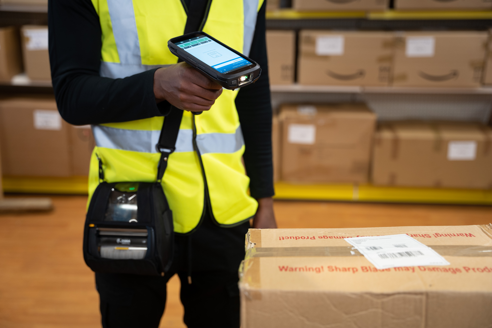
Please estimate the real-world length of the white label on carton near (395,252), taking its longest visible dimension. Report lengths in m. 0.154 m
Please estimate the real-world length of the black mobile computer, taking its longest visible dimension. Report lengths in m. 0.160 m
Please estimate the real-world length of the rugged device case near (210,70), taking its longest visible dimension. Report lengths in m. 0.159 m
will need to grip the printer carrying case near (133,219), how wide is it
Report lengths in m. 0.167 m
